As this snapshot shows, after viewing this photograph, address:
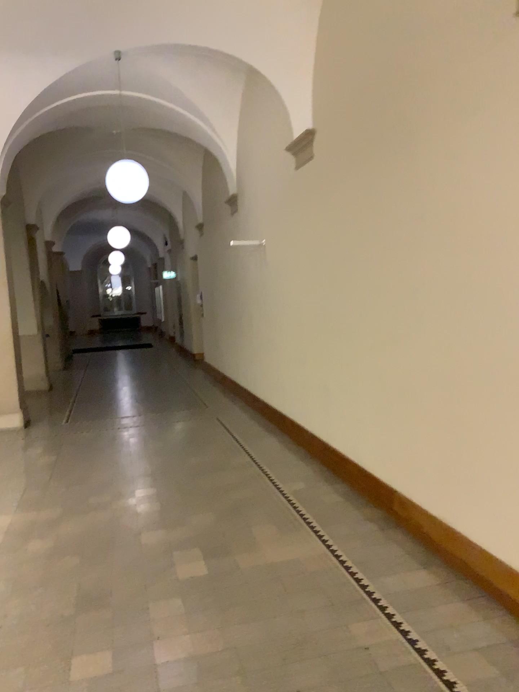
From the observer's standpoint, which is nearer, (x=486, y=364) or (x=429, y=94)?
(x=486, y=364)

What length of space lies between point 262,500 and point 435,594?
6.09 feet

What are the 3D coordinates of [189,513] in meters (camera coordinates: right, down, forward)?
(-0.55, 1.41, 4.60)

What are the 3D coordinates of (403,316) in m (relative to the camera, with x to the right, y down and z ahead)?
(1.02, -0.16, 4.05)

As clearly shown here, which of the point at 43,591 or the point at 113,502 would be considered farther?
the point at 113,502

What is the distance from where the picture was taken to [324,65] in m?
4.98

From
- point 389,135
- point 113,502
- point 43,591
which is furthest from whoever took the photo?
point 113,502

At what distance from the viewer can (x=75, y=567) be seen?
3.80m

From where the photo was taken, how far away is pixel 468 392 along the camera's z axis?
11.1ft

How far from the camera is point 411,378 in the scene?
4.00 meters

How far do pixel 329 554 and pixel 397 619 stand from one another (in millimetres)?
831

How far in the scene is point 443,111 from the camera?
11.1 ft

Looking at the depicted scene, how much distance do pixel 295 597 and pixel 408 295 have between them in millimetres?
2079

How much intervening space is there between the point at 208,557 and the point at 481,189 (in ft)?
9.38

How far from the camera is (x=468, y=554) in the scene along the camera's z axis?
338 cm

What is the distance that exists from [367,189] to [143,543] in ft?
10.2

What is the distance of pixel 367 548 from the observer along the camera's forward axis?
3.85 m

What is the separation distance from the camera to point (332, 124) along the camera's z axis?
15.9ft

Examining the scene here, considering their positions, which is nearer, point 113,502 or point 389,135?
point 389,135

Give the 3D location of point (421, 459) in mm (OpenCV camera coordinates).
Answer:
(1120, 830, 3928)

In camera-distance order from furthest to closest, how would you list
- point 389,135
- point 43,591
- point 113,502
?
point 113,502 → point 389,135 → point 43,591

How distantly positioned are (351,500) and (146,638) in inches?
92.5

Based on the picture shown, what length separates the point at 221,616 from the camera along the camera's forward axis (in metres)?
3.14
